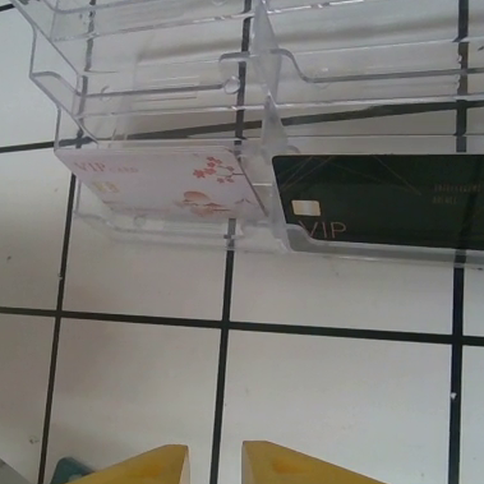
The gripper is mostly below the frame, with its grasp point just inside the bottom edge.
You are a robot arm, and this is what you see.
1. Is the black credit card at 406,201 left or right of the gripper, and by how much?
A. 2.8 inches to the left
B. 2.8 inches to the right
B. 2.8 inches to the right
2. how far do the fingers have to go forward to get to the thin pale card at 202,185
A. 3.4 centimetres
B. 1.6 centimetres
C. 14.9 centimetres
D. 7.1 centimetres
C. 14.9 centimetres
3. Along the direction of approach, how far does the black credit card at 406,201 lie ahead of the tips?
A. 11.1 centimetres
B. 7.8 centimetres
A. 11.1 centimetres
